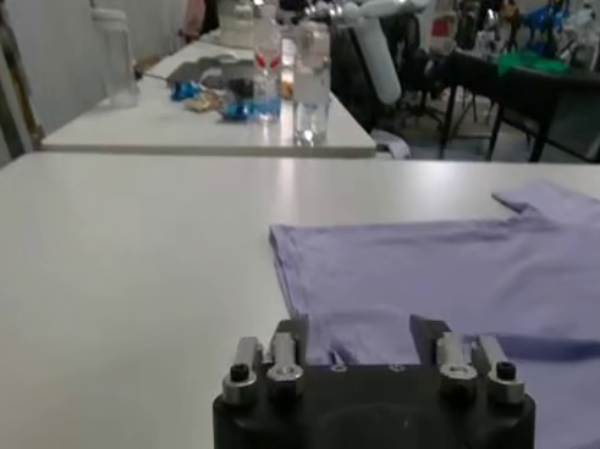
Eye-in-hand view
Of the two, the surface at column 550, row 405 and the shirt at pixel column 494, row 269, the farther is the shirt at pixel column 494, row 269.
Between the surface at column 95, row 165 and the surface at column 131, row 90, the one closer to the camera is the surface at column 95, row 165.
From the viewpoint of this photo, the surface at column 374, row 34 is 200.1 centimeters away.
Of the two, the surface at column 362, row 262 and the surface at column 77, row 427, the one nearest the camera is the surface at column 77, row 427.
The distance of the surface at column 374, row 34 from the surface at column 77, row 427 is about 210.9 centimeters.
